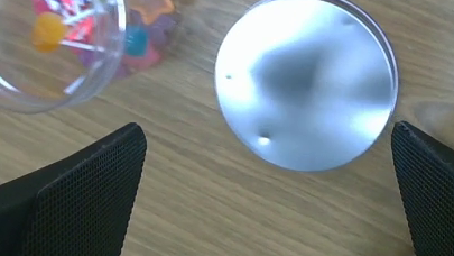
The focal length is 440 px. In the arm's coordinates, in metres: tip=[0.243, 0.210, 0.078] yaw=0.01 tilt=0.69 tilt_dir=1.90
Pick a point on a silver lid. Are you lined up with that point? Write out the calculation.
Silver lid: pixel (308, 78)
Going straight down, the gripper lands at: (299, 92)
Offset right in the image: about 0.004 m
Offset up in the image: about 0.007 m
Image right, in the arm's axes = (cos(yaw), sin(yaw)) = (cos(0.01), sin(0.01)) = (1.000, 0.010)
Image up, in the arm's axes = (-sin(yaw), cos(yaw)) = (-0.010, 1.000)
Move = offset right * image right + offset up * image up = 0.004 * (1.000, 0.010) + 0.007 * (-0.010, 1.000) = (0.004, 0.007) m
Target = tip + move = (0.243, 0.210) + (0.004, 0.007) = (0.247, 0.217) m
Distance to move = sqrt(0.004^2 + 0.007^2) = 0.008 m
Lined up (within 0.02 m)? 0.008 < 0.02, so yes
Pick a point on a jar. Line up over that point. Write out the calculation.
Jar: pixel (49, 5)
Going straight down, the gripper lands at: (299, 92)
Offset right in the image: about -0.112 m
Offset up in the image: about 0.040 m
Image right, in the arm's axes = (cos(yaw), sin(yaw)) = (cos(0.01), sin(0.01)) = (1.000, 0.010)
Image up, in the arm's axes = (-sin(yaw), cos(yaw)) = (-0.010, 1.000)
Move = offset right * image right + offset up * image up = -0.112 * (1.000, 0.010) + 0.040 * (-0.010, 1.000) = (-0.112, 0.039) m
Target = tip + move = (0.243, 0.210) + (-0.112, 0.039) = (0.131, 0.249) m
Distance to move = sqrt((-0.112)^2 + 0.039^2) = 0.119 m
Lined up already (within 0.02 m)? 0.119 >= 0.02, so no
